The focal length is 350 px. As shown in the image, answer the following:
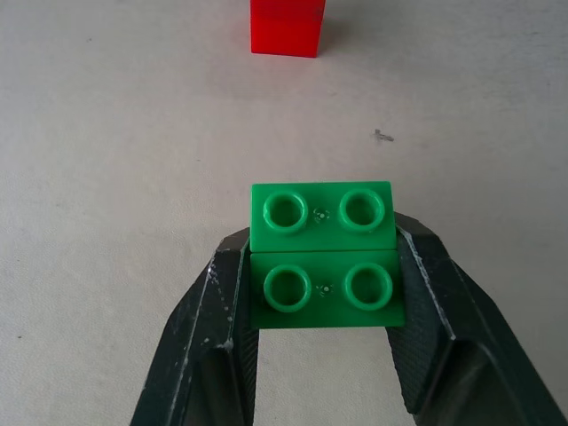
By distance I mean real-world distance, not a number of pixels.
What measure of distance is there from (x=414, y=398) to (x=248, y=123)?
0.118 metres

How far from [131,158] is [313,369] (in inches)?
4.14

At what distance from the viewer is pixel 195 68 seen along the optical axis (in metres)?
0.159

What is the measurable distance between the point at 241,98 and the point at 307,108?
1.15 inches

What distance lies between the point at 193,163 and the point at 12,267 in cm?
7.4

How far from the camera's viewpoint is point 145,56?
16.1cm

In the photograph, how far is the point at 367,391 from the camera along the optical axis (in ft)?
0.329

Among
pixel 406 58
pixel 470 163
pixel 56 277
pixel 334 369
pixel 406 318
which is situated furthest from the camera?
pixel 406 58

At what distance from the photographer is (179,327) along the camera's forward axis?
0.064m

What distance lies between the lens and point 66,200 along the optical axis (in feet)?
0.434

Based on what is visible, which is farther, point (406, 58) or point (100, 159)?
point (406, 58)

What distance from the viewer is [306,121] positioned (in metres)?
0.151

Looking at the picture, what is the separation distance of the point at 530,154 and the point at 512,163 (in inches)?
0.40

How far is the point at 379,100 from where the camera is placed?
15.7 cm

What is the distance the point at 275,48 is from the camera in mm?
163

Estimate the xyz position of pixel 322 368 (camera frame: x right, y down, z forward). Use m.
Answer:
(0.011, 0.045, 0.101)

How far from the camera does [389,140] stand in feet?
0.487

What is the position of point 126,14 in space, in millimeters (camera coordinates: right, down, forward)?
(-78, -99, 170)

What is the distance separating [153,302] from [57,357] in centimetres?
3.4

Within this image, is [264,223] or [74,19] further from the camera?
[74,19]

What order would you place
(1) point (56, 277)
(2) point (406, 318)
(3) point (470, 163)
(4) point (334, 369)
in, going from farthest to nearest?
(3) point (470, 163) > (1) point (56, 277) > (4) point (334, 369) > (2) point (406, 318)

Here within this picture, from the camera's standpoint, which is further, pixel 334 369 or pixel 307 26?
pixel 307 26

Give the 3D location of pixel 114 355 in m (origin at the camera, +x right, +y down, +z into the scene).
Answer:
(-0.055, 0.046, 0.112)
